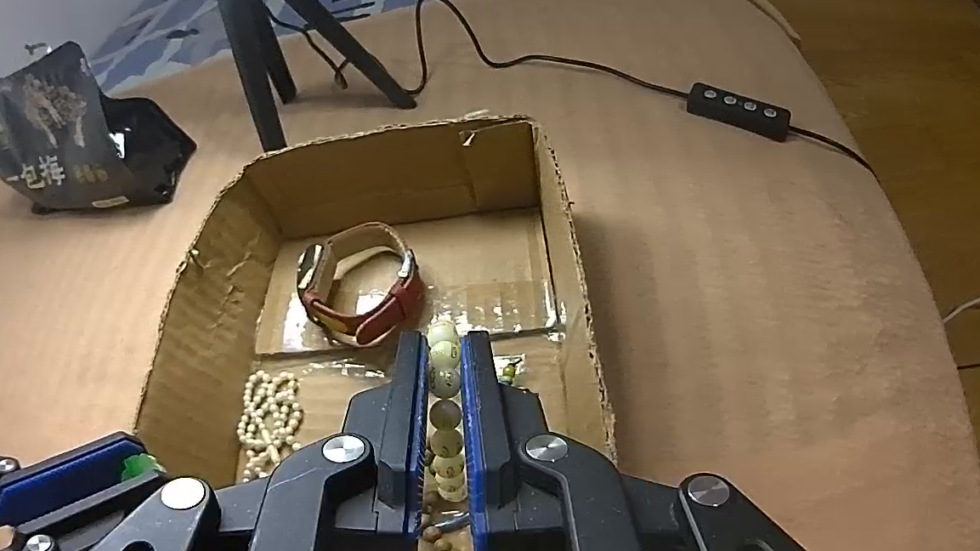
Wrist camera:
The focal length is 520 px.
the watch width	0.055 m
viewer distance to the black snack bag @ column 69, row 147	0.346 m
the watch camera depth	0.246 m
